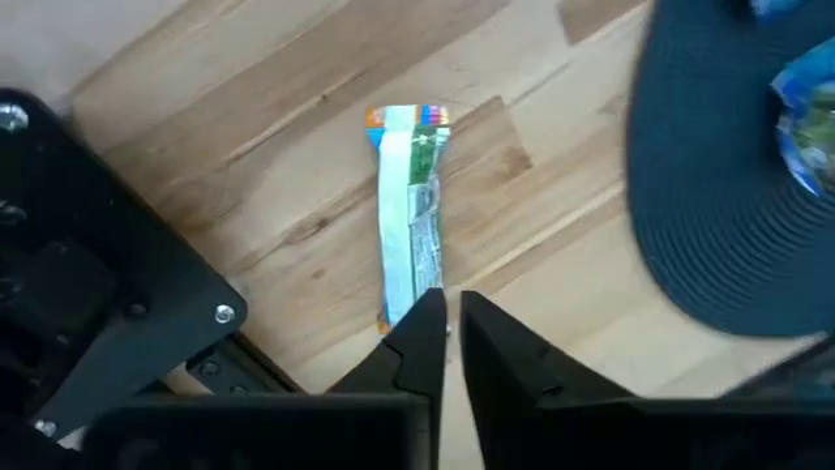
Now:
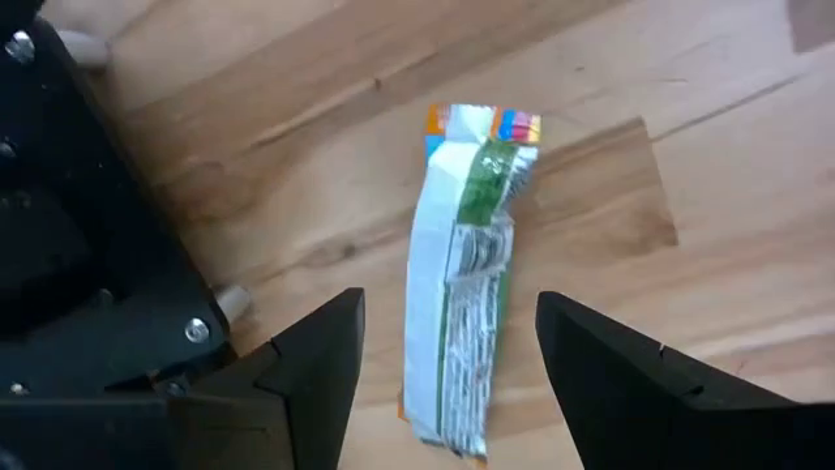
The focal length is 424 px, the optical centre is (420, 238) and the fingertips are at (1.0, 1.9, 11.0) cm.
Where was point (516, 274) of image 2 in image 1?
[442, 208]
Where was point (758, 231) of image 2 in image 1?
[571, 149]
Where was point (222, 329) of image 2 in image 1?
[243, 307]
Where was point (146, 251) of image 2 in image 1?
[167, 262]
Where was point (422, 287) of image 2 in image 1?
[393, 232]
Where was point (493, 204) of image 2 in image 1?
[430, 168]
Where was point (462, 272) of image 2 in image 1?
[417, 215]
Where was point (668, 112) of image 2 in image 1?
[512, 90]
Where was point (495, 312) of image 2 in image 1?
[437, 238]
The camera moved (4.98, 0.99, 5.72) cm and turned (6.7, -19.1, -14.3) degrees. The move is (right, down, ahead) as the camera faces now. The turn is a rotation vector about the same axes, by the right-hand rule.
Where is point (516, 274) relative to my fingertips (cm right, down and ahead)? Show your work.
Match in image 1: (442, 208)
Lens distortion: small
With the camera's turn undone = (442, 208) rotated by (-6.7, 19.1, 14.3) degrees = (592, 283)
Disparity in x = 592 - 516 = 76 px
Pixels from centre = 592 - 420 = 172 px
Depth = (focal length * move right - pixels from centre * move ahead) / disparity = (424 * 4.98 - 172 * 5.72) / 76 = (2111.52 - 983.84) / 76 = 1127.68 / 76 = 14.8 cm
Right of the camera = (x - centre x) * depth / focal length = (516 - 420) * 14.8 / 424 = 3.4 cm
Down from the camera = (y - centre y) * depth / focal length = (274 - 238) * 14.8 / 424 = 1.3 cm
Offset = (right, down, depth) - fingertips = (3.4, 1.3, 14.8) - (1.0, 1.9, 11.0) = (2.4, -0.6, 3.8) cm
Is that point where the fingertips would close? no
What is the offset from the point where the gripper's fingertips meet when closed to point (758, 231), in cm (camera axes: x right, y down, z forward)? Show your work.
Match in image 1: (571, 149)
Lens distortion: small
With the camera's turn undone = (571, 149) rotated by (-6.7, 19.1, 14.3) degrees = (771, 254)
Disparity in y = 254 - 231 = 23 px
Pixels from centre = 254 - 238 = 16 px
Depth = (focal length * move down - pixels from centre * move ahead) / disparity = (424 * 0.99 - 16 * 5.72) / 23 = (419.76 - 91.52) / 23 = 328.24 / 23 = 14.3 cm
Right of the camera: about 11.6 cm
Down from the camera: about -0.2 cm
Offset = (right, down, depth) - fingertips = (11.6, -0.2, 14.3) - (1.0, 1.9, 11.0) = (10.6, -2.1, 3.3) cm
Is that point where the fingertips would close? no
